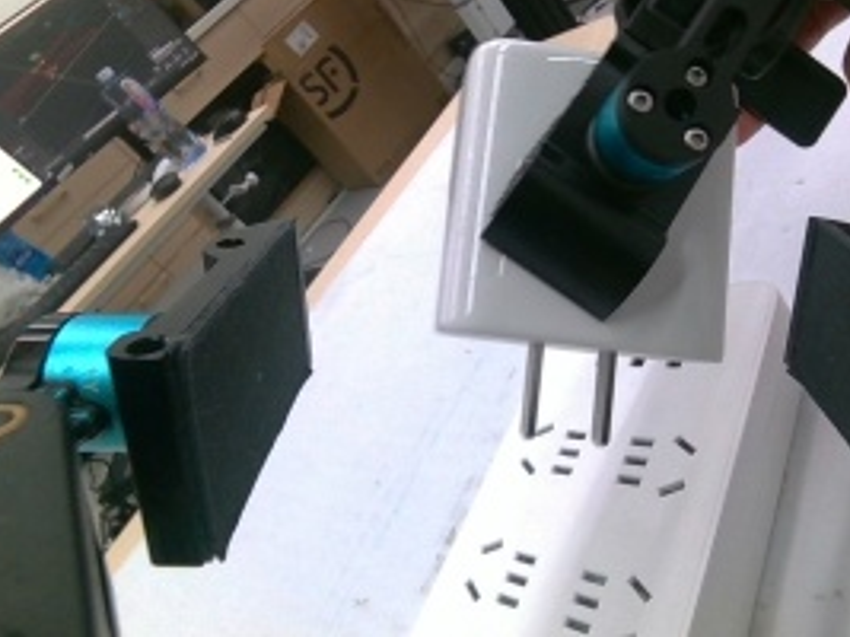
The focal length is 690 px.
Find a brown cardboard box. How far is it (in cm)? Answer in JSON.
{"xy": [361, 103], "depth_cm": 266.8}
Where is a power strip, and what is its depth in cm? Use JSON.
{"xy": [612, 539], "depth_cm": 19.3}
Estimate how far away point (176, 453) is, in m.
0.070
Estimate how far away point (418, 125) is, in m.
2.839
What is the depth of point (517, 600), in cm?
19.7
